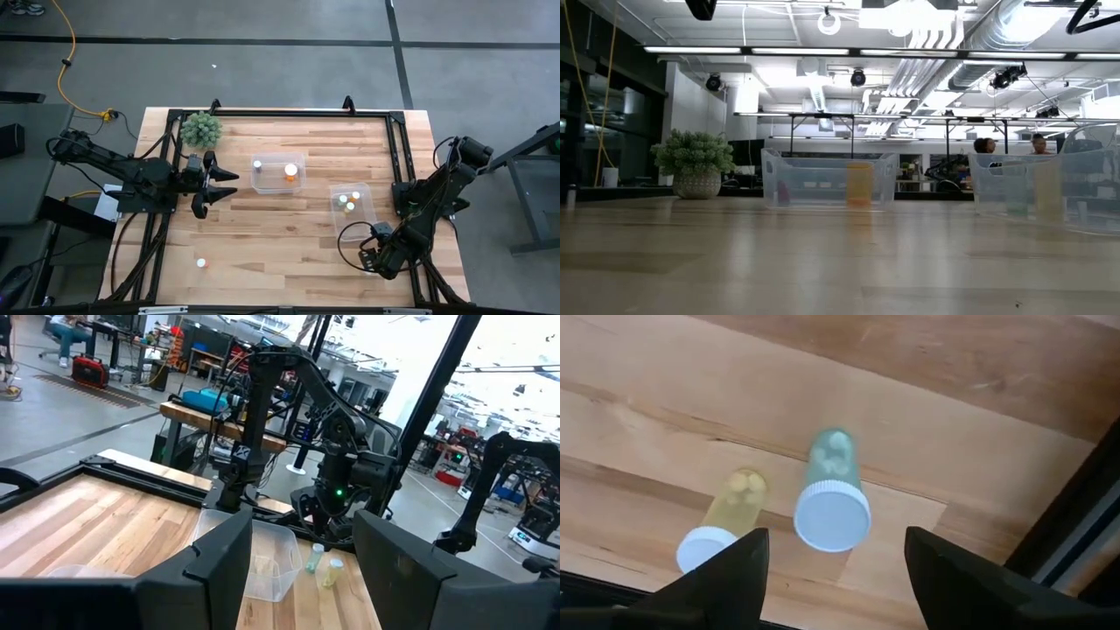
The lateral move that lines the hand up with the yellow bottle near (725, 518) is 47 millimeters left.
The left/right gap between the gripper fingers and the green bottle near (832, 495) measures 4 millimeters left.
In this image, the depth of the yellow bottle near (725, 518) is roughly 138 millimeters.
